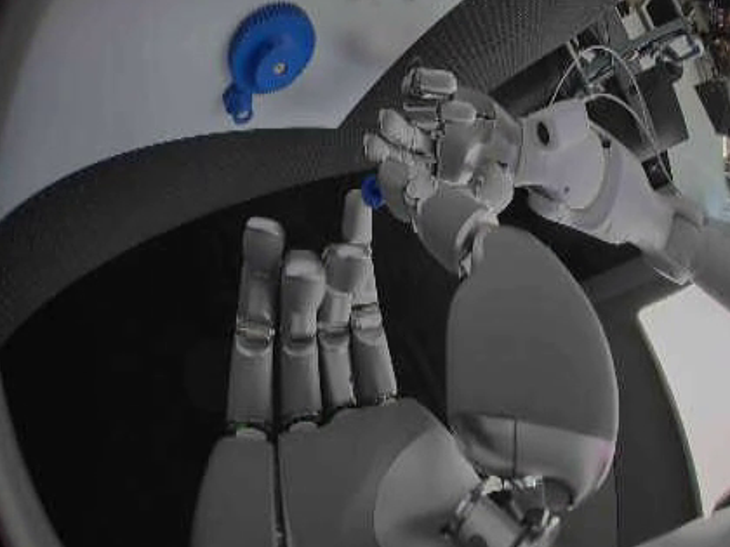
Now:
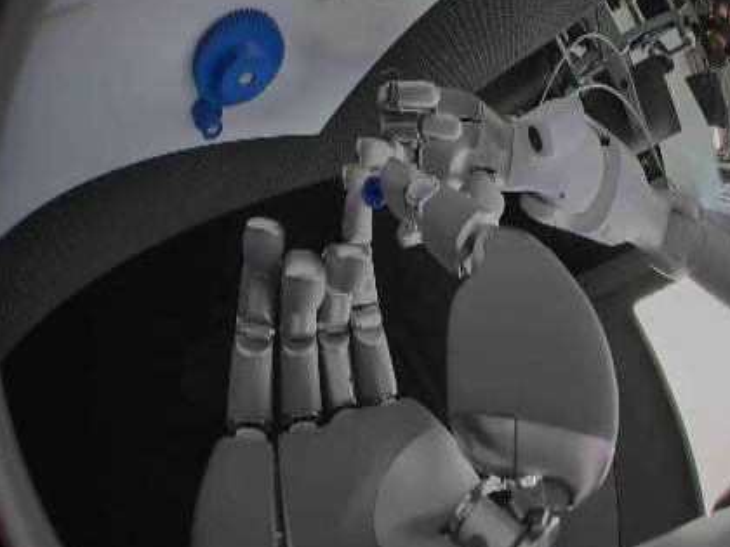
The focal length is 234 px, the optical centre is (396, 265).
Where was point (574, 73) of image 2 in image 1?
[583, 77]
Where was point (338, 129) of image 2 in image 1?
[355, 124]
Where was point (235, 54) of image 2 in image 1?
[270, 45]
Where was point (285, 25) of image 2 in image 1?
[318, 20]
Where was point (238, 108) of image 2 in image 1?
[269, 96]
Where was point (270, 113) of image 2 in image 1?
[295, 104]
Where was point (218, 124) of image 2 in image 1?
[248, 110]
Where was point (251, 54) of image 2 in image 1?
[285, 46]
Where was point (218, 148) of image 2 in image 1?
[247, 134]
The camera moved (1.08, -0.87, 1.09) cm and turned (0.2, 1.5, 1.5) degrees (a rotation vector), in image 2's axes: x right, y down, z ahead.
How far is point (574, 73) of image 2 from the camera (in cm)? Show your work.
In image 1: (583, 77)
Lens distortion: too large to triangulate
Depth ≈ 68.0 cm
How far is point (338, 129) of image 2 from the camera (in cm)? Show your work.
In image 1: (355, 124)
Lens distortion: too large to triangulate
Depth ≈ 31.3 cm
